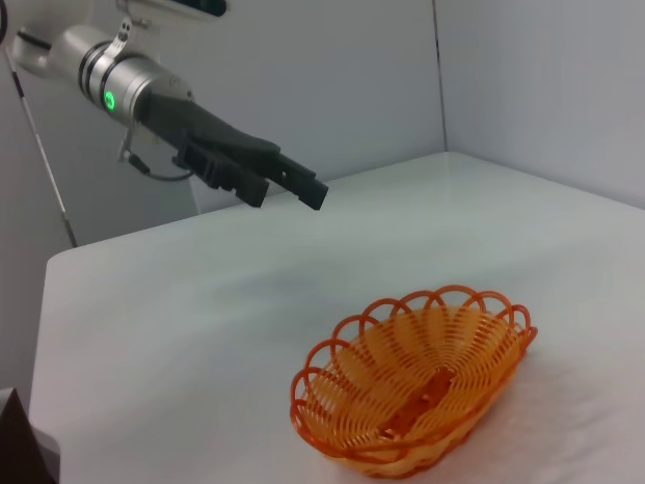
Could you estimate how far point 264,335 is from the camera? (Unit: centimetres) around 55.3 cm
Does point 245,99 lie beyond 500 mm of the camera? yes
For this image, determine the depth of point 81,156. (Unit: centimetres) around 110.0 cm
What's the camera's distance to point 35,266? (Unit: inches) around 46.0 in
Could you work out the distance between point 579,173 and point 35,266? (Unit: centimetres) around 93.5 cm
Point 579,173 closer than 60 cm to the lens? no
